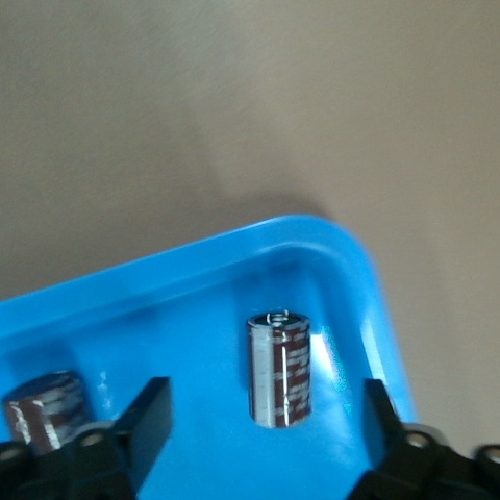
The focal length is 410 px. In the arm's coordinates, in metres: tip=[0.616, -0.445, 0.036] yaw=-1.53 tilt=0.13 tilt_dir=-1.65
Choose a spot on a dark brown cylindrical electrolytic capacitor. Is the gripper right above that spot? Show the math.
Dark brown cylindrical electrolytic capacitor: pixel (46, 410)
Going straight down, the gripper lands at: (264, 393)
Gap right in the image: about -0.093 m
Gap up in the image: about -0.003 m
Image right, in the arm's axes = (cos(yaw), sin(yaw)) = (cos(-1.53), sin(-1.53)) = (0.041, -0.999)
Image up, in the arm's axes = (-sin(yaw), cos(yaw)) = (0.999, 0.041)
Move = gap right * image right + gap up * image up = -0.093 * (0.041, -0.999) + (-0.003) * (0.999, 0.041) = (-0.007, 0.093) m
Goal = tip + move = (0.616, -0.445) + (-0.007, 0.093) = (0.609, -0.352) m
Length of the move = sqrt((-0.007)^2 + 0.093^2) = 0.093 m
Lined up (within 0.02 m)? 0.093 >= 0.02, so no
